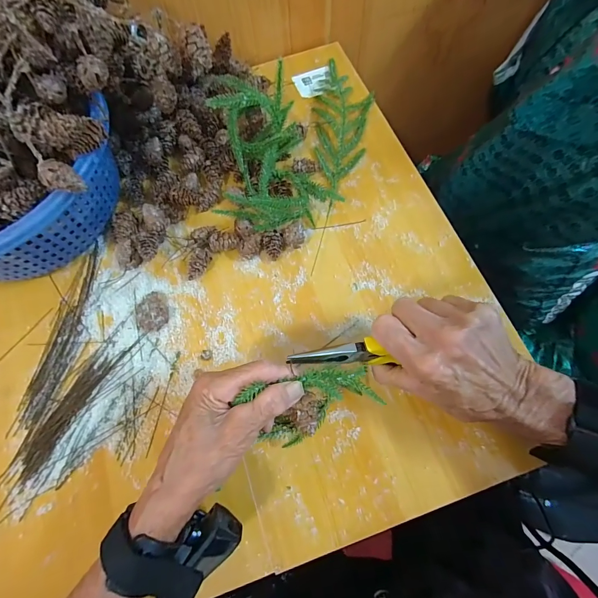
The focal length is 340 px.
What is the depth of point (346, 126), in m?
0.43
